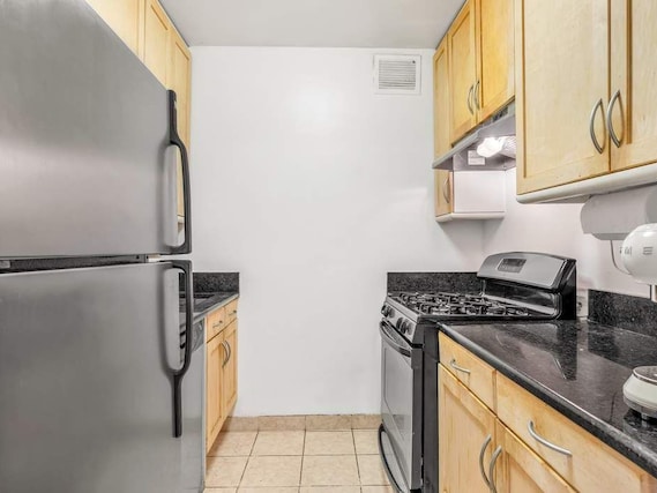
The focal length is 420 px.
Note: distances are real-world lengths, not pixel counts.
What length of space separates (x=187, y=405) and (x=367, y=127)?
6.82 ft

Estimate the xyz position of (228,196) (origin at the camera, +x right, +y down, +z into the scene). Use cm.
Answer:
(-67, -33, 284)

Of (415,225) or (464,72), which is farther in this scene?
(415,225)

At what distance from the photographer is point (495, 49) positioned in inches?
75.7

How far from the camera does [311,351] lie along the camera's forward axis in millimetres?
2859

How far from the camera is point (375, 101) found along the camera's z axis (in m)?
2.88

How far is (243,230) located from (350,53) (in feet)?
4.59

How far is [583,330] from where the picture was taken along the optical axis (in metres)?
1.57

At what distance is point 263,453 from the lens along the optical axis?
2.51 meters

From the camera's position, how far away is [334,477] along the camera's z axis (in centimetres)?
224

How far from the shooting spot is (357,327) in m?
2.87

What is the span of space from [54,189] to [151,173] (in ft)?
1.37

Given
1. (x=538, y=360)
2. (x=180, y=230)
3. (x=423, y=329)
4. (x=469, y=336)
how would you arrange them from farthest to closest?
(x=180, y=230), (x=423, y=329), (x=469, y=336), (x=538, y=360)

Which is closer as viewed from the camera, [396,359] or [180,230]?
[396,359]

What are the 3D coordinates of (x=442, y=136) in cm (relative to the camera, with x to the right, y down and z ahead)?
(72, -69, 267)

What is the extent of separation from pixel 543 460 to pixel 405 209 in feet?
6.83

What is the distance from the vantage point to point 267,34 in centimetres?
267

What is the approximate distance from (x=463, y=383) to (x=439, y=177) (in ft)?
5.32

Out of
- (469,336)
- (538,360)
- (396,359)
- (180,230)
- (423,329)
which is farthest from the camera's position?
(180,230)

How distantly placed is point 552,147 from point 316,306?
73.7 inches

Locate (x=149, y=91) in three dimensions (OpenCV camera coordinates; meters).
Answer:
(-0.44, -0.38, 1.05)

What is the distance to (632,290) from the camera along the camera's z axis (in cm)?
156
